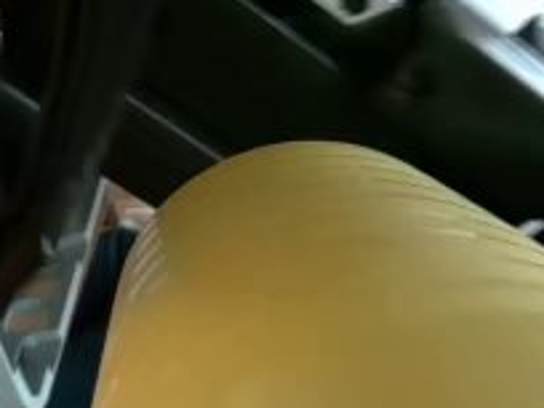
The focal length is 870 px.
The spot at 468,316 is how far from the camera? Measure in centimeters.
Estimated at 6.7 cm.

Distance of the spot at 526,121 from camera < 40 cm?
yes

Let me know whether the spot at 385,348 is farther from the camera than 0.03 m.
yes

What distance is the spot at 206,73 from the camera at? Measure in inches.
The spot at 206,73 sits about 6.7 in away.

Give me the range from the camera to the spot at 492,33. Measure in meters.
I'd estimate 0.170 m.

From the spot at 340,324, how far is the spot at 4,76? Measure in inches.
Best guess: 3.8 in.

